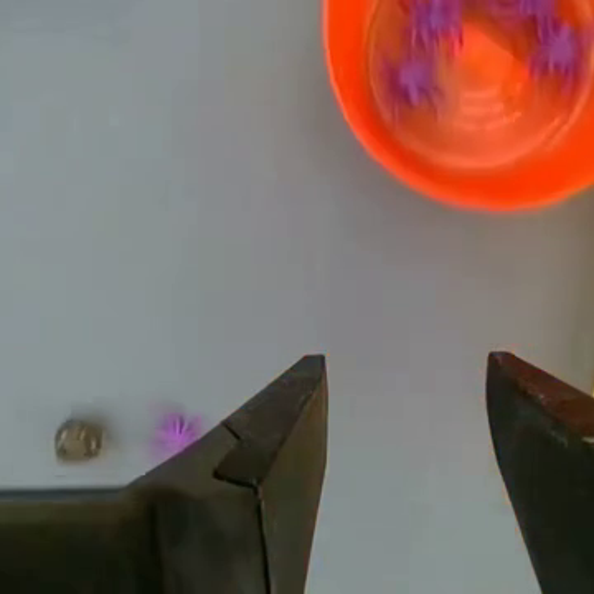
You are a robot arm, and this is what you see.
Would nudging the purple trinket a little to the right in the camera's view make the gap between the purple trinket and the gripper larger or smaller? smaller
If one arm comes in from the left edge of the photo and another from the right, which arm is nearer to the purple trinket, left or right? left
